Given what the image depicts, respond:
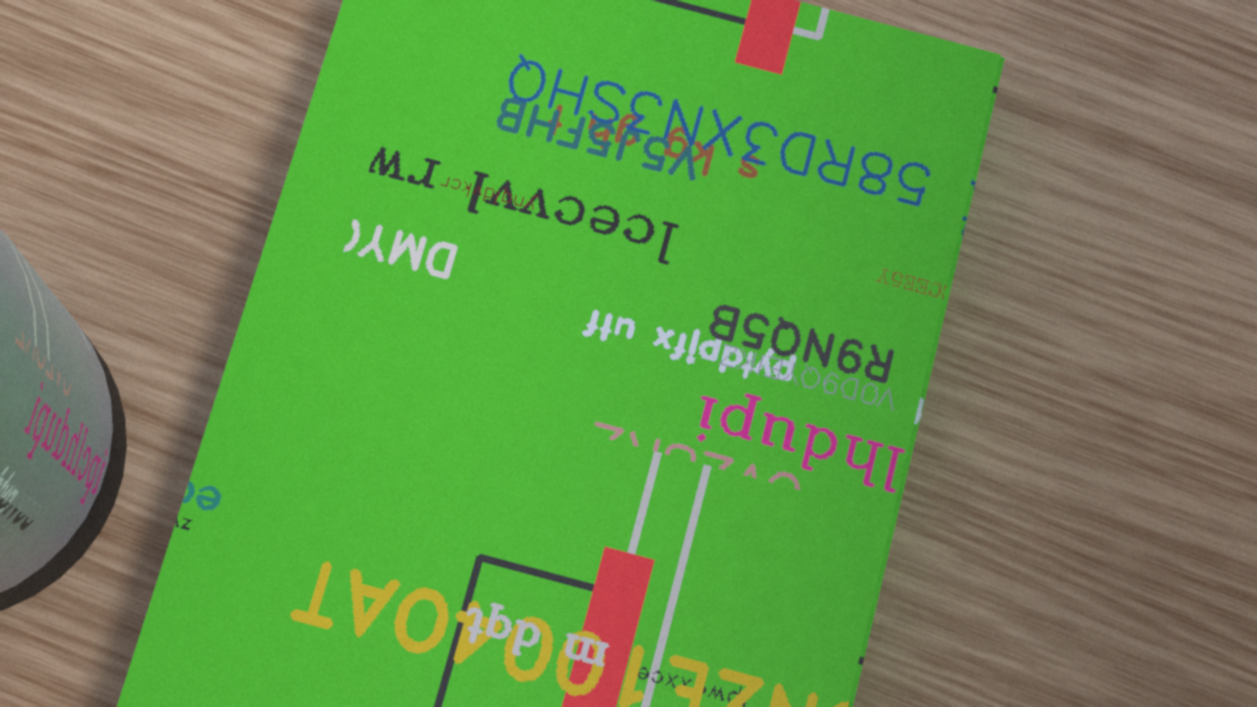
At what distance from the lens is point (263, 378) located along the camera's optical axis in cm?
38.6

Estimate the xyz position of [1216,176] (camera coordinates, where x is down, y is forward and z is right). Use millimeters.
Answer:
(-35, 425, 116)

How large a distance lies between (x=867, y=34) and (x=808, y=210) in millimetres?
37

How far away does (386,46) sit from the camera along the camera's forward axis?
0.403 metres

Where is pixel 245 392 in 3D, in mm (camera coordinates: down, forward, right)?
(7, 385, -69)

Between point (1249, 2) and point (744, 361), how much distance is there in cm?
13.4

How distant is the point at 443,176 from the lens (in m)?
0.397

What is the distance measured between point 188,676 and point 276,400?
5.1cm

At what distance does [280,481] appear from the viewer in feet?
1.253

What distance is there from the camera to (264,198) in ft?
1.360

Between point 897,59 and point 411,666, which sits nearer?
point 411,666

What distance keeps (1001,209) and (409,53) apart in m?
0.119

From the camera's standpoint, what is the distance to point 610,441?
38.6 centimetres

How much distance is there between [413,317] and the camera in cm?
39.0

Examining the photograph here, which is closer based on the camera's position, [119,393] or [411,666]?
[411,666]

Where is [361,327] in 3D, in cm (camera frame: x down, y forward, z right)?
(-0.5, 38.9, -4.8)

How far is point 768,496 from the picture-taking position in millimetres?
385

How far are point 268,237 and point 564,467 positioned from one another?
2.72 inches

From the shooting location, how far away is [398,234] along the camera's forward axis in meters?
0.394

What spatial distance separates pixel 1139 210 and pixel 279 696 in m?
0.190
